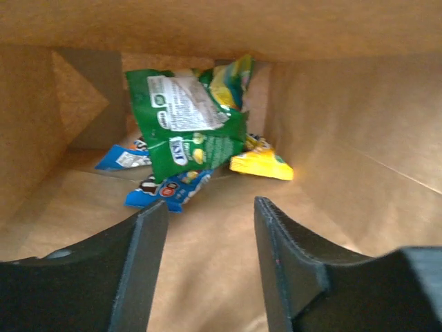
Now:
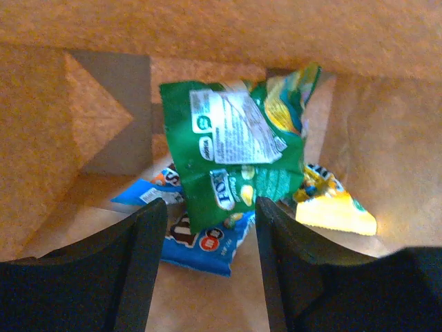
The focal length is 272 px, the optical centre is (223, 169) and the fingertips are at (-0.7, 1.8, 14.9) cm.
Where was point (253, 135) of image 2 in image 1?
[198, 108]
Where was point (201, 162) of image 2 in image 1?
[161, 131]
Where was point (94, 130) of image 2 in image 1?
[78, 112]
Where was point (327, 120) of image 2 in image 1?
[266, 100]
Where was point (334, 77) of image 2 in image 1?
[269, 65]
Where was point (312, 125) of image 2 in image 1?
[255, 104]
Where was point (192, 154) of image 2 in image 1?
[153, 125]
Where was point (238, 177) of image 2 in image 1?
[191, 142]
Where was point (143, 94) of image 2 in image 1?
[117, 82]
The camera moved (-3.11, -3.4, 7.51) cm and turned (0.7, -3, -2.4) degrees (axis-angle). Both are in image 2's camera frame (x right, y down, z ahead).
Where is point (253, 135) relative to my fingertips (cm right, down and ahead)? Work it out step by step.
Same point in image 1: (198, 108)
Lens distortion: small
With the camera's turn undone = (198, 108) rotated by (-0.7, 3, 2.4) degrees = (215, 111)
Shift in x = 215 − 253 = -38 px
Pixels from centre = 215 − 223 = -8 px
Depth = (focal length × move right − pixels from centre × move ahead) ÷ shift = (272 × (-3.11) − (-8) × 7.51) ÷ (-38) = (-845.92 − (-60.08)) ÷ (-38) = -785.84 ÷ (-38) = 20.7 cm
Right of the camera = (x − centre x) × depth ÷ focal length = (253 − 223) × 20.7 ÷ 272 = 2.3 cm
Down from the camera = (y − centre y) × depth ÷ focal length = (135 − 169) × 20.7 ÷ 272 = -2.6 cm
From the fingertips = (right, down, depth) − fingertips = (2.3, -2.6, 20.7) − (-0.7, 1.8, 14.9) = (3.0, -4.4, 5.8) cm
Would the fingertips close on that exact spot? no
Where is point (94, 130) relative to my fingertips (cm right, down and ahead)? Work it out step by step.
Same point in image 1: (78, 112)
Lens distortion: small
With the camera's turn undone = (78, 112) rotated by (-0.7, 3, 2.4) degrees = (98, 111)
Shift in y = 111 − 130 = -19 px
Pixels from centre = 111 − 169 = -58 px
Depth = (focal length × move down − pixels from centre × move ahead) ÷ shift = (272 × (-3.4) − (-58) × 7.51) ÷ (-19) = (-924.8 − (-435.58)) ÷ (-19) = -489.22 ÷ (-19) = 25.7 cm
Right of the camera = (x − centre x) × depth ÷ focal length = (94 − 223) × 25.7 ÷ 272 = -12.2 cm
Down from the camera = (y − centre y) × depth ÷ focal length = (130 − 169) × 25.7 ÷ 272 = -3.7 cm
From the fingertips = (right, down, depth) − fingertips = (-12.2, -3.7, 25.7) − (-0.7, 1.8, 14.9) = (-11.5, -5.5, 10.8) cm
Would the fingertips close on that exact spot? no
